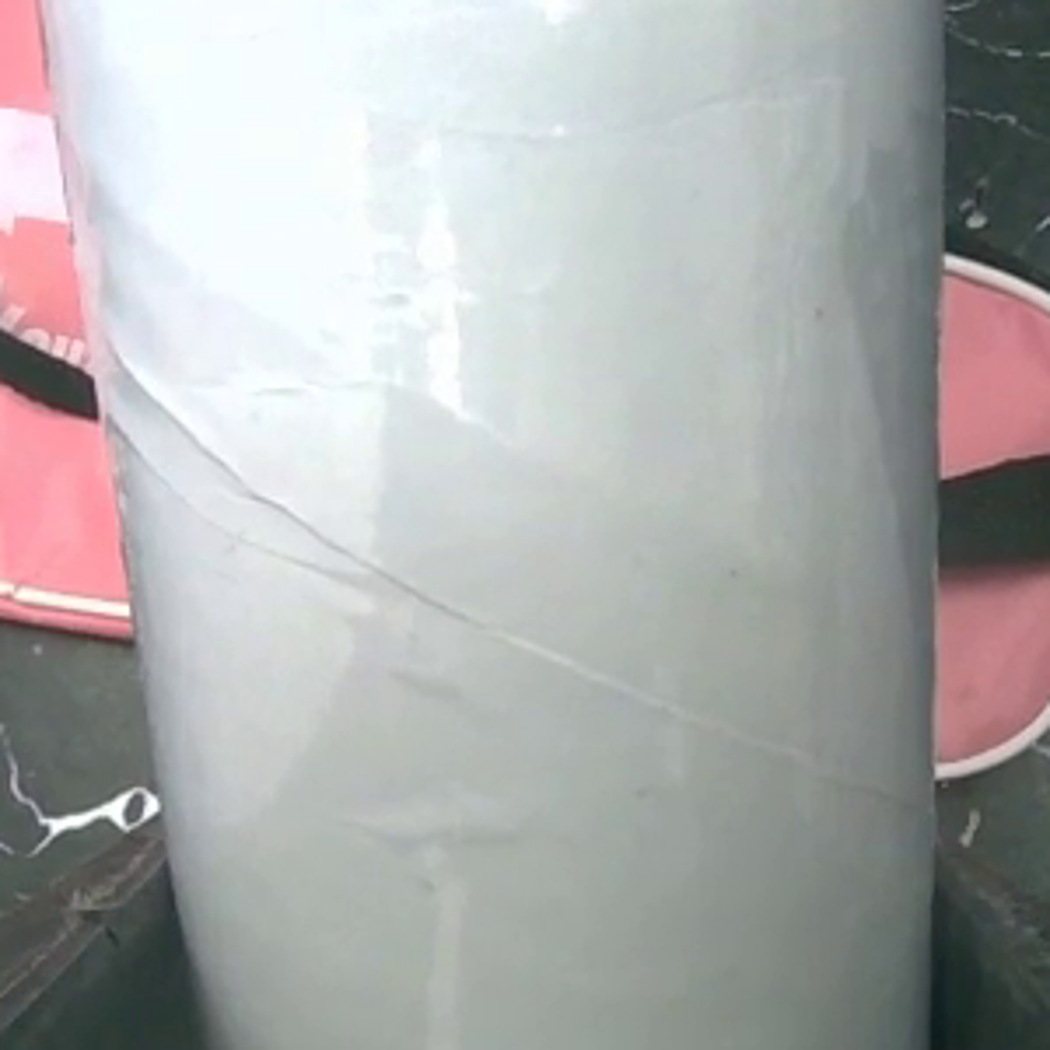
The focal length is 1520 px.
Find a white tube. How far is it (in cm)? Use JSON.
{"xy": [498, 75], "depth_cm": 8.2}
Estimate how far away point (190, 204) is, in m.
0.088
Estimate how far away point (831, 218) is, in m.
0.088
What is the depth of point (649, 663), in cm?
9.1
